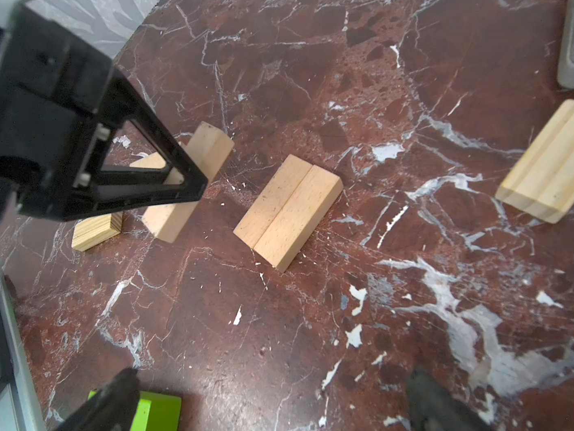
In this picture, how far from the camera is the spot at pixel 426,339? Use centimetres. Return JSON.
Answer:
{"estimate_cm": 15.4}
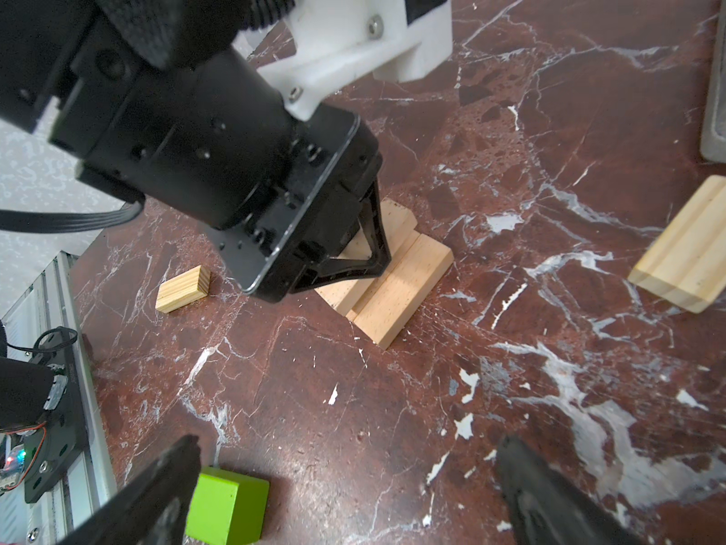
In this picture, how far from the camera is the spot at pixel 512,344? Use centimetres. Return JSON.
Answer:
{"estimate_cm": 17.9}
